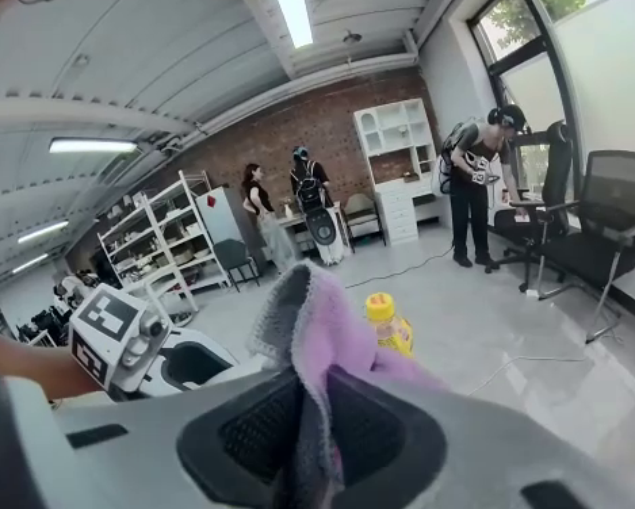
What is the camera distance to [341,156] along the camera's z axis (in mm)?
3082

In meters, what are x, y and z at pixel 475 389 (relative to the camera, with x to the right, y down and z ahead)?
(0.793, 0.658, 0.744)

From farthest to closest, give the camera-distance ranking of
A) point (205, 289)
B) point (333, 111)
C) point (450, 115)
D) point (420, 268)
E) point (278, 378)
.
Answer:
point (205, 289), point (333, 111), point (450, 115), point (420, 268), point (278, 378)

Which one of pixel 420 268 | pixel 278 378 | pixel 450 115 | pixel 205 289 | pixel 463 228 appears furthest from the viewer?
pixel 205 289

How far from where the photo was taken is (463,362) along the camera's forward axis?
0.914 meters

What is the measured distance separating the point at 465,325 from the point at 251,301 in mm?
2375

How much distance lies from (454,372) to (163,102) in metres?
4.148

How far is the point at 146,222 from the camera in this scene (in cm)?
363.3

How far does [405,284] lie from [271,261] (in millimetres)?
2643

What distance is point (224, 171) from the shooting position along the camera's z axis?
3373 millimetres

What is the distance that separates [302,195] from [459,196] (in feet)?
5.717

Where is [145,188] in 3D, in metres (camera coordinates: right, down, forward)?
(-3.747, -1.491, 3.614)

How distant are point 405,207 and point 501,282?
5.027 feet

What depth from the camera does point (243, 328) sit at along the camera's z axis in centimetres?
202.4

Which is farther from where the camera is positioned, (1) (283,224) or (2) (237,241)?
(1) (283,224)

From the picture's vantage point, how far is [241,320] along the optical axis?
7.193ft

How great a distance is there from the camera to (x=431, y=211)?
10.146ft

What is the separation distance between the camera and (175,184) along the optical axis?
9.211 feet

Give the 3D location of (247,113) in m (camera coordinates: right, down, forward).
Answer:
(-1.077, -2.206, 2.755)

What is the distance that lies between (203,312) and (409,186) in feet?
11.205

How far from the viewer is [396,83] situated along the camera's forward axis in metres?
2.571

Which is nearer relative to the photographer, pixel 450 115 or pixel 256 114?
pixel 450 115

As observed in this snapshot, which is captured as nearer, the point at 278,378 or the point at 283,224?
the point at 278,378
